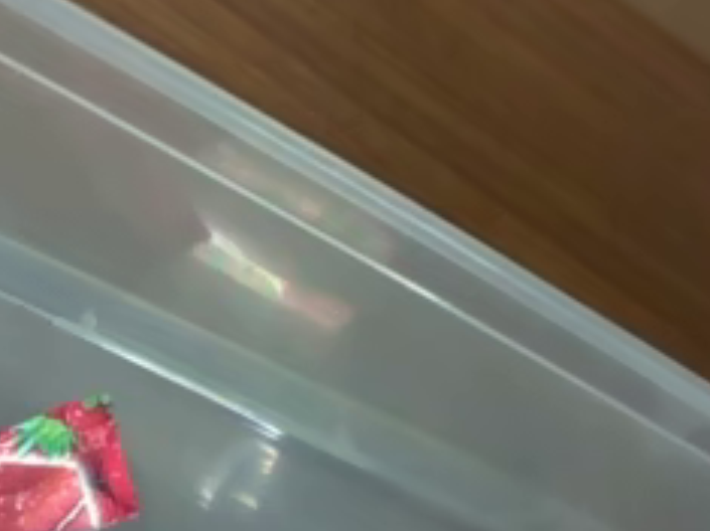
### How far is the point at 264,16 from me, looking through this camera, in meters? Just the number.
0.329

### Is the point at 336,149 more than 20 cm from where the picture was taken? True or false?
True

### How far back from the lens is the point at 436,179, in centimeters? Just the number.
35.8

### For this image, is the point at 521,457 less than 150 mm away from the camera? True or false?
False

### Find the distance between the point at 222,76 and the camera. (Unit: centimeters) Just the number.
30.9

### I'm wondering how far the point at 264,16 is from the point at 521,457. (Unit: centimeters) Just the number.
16.1

